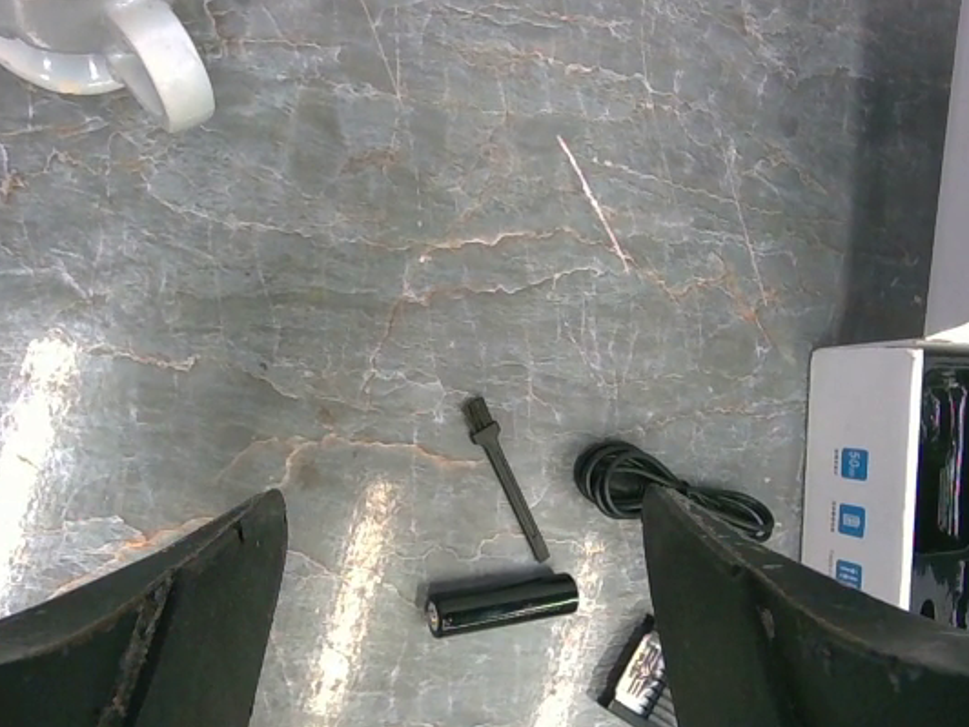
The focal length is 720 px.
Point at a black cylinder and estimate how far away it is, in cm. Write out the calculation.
Pixel: (454, 611)
Endpoints: (427, 614), (577, 594)
Span in pixels = sqrt((577 - 427)^2 + (614 - 594)^2) = 151 px
Physical span: about 6.7 cm
Distance = focal length * physical span / span in pixels = 720 * 6.7 / 151 = 31.9 cm
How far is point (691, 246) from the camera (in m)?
0.35
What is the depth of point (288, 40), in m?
0.27
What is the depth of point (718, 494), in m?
0.35
